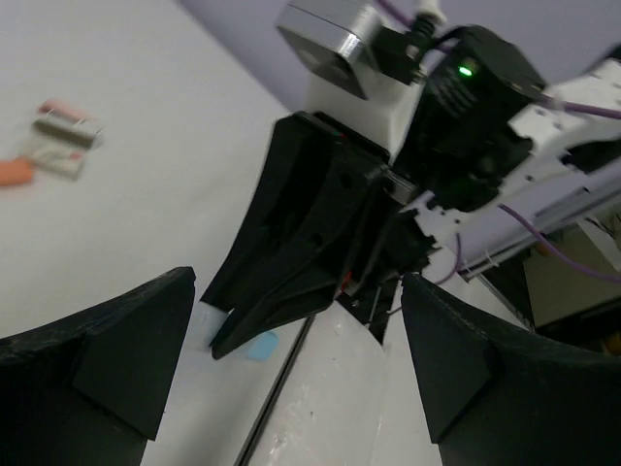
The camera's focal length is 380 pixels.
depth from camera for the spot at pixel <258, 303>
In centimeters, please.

It's roughly 19.9cm from the lens.

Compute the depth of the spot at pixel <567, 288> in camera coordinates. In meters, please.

I'd say 2.985m.

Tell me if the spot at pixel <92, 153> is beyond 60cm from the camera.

no

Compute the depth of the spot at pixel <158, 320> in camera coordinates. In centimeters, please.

11.7cm, roughly.

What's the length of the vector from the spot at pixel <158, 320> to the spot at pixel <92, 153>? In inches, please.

Approximately 16.3in.

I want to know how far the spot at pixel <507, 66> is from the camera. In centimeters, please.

20.7cm from the camera.

